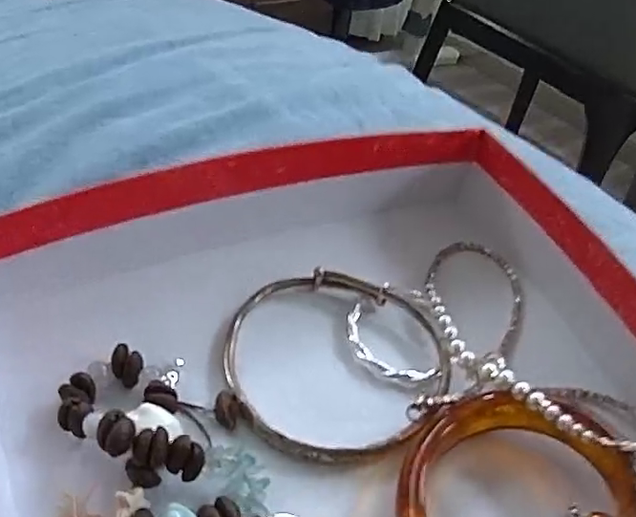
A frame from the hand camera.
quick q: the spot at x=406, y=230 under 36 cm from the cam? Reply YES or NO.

YES

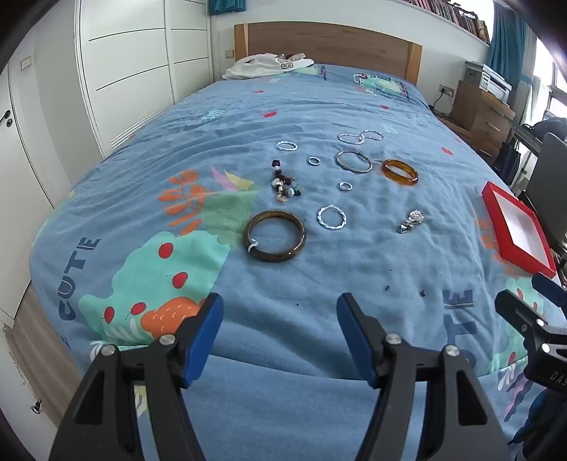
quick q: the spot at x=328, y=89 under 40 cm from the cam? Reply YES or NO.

NO

